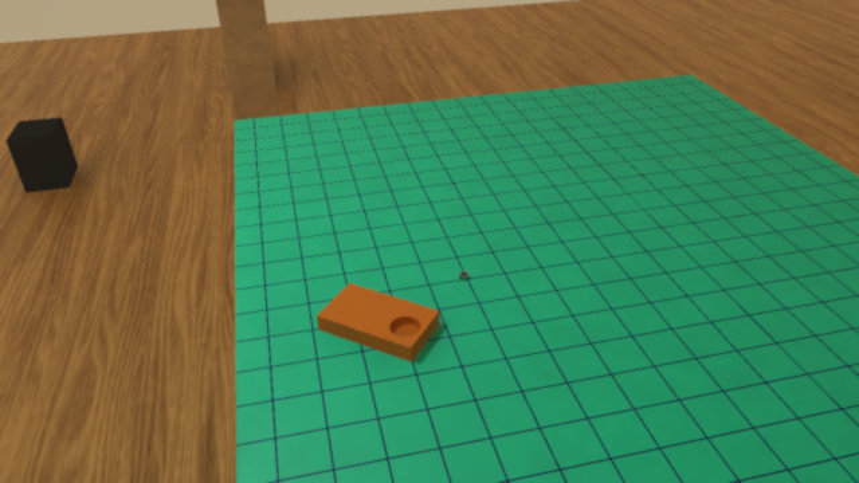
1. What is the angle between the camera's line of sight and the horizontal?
about 33°
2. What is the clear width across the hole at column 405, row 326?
about 3.8 centimeters
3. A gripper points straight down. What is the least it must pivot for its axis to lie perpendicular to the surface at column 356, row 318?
about 0°
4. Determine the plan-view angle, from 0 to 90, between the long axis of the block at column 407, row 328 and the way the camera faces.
about 63°
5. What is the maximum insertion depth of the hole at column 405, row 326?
about 1.1 centimeters
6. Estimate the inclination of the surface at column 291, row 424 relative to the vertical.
about 90°
